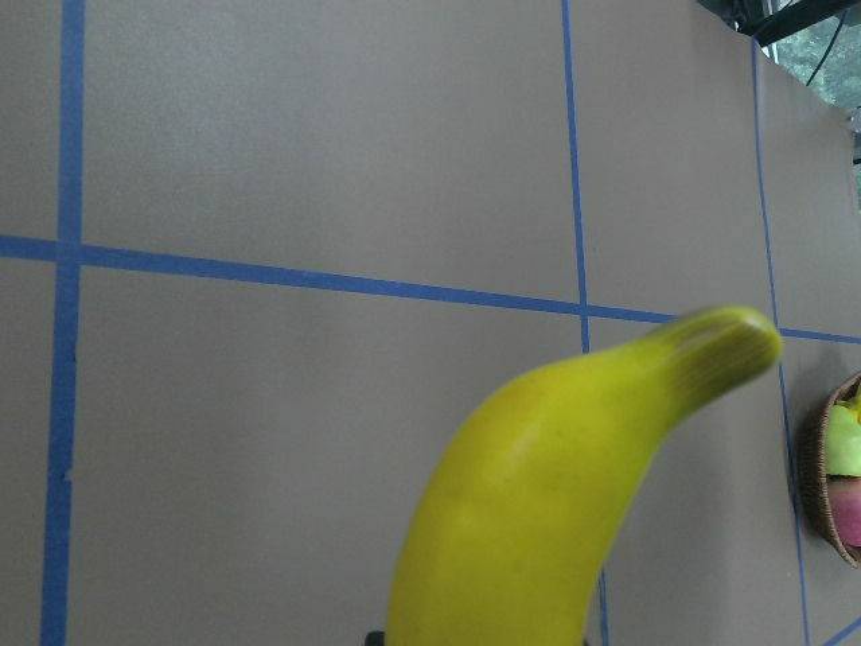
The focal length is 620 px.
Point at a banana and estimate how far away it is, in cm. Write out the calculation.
Location: (533, 485)
Opposite edges: (476, 411), (623, 514)
Size in pixels = sqrt((623 - 476)^2 + (514 - 411)^2) = 179 px
Real size ≈ 3.6 cm
Distance from the camera = focal length * real size / size in pixels = 620 * 3.6 / 179 = 12.5 cm
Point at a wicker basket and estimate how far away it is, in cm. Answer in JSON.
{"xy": [811, 443], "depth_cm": 76.4}
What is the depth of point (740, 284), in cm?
74.0
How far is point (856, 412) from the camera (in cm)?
77.1
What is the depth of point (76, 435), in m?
0.286
